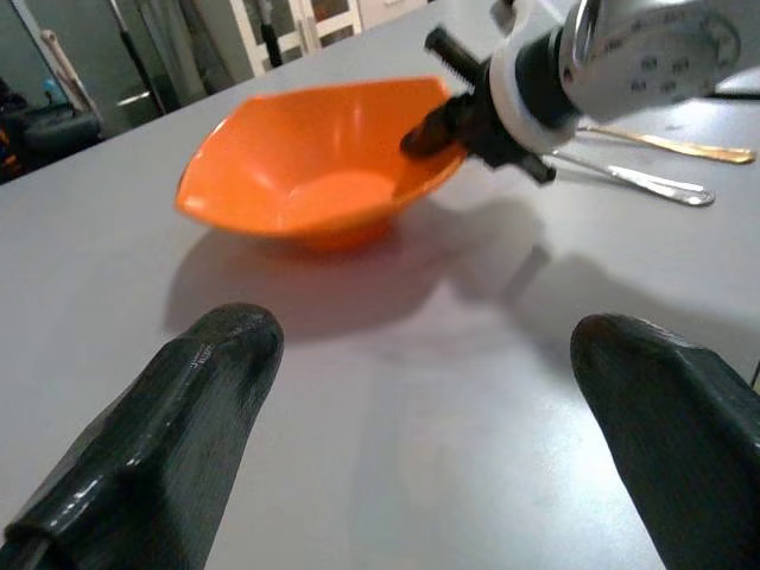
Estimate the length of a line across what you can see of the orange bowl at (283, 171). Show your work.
Actual span ≈ 18.1 cm
Edges: (180, 183), (463, 152)
Span in the image = √((463 − 180)² + (183 − 152)²) = 285 px
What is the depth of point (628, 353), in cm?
8.1
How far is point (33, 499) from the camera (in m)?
0.053
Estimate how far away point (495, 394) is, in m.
0.206
